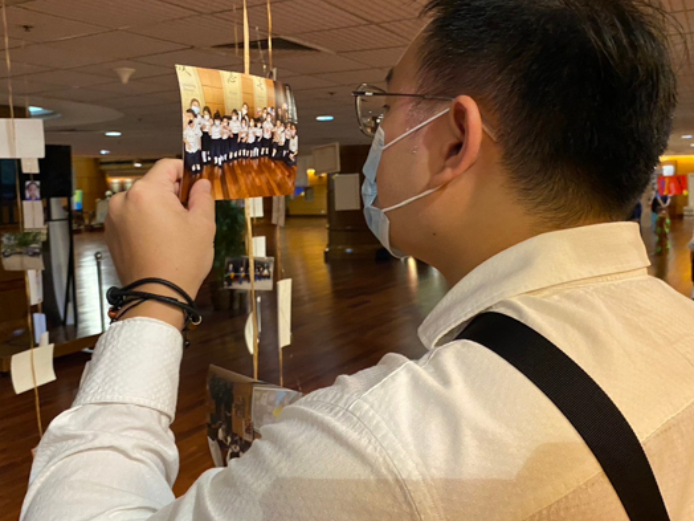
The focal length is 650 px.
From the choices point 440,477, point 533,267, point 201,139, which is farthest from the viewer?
point 201,139

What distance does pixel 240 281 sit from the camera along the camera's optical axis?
1.99m

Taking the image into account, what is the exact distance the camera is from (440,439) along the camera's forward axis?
49 centimetres

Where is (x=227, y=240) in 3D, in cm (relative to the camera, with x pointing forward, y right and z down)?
(723, -131, -22)

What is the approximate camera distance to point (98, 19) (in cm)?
346

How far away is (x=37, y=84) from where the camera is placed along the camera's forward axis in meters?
5.62

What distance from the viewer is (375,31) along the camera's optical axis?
3.88 metres

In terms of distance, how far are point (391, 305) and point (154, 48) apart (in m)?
4.65

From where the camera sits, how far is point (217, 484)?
570 millimetres

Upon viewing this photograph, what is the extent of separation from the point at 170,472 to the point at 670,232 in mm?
19104

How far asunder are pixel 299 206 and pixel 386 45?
1016 inches

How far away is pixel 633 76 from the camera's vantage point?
2.21 ft

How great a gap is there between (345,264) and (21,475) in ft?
28.6

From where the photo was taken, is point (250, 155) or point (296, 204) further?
point (296, 204)

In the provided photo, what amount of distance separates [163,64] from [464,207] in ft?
14.7

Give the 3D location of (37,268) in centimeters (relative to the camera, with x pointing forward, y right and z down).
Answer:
(459, -213, 5)

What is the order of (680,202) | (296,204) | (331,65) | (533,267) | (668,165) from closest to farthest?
(533,267) → (331,65) → (668,165) → (680,202) → (296,204)

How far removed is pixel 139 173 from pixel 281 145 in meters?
27.4

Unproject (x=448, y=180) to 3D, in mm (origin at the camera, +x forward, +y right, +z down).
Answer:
(723, 113, -89)

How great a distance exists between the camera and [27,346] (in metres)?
5.78

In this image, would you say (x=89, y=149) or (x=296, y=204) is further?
(x=296, y=204)

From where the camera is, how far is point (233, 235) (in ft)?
23.9

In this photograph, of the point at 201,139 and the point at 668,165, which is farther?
the point at 668,165
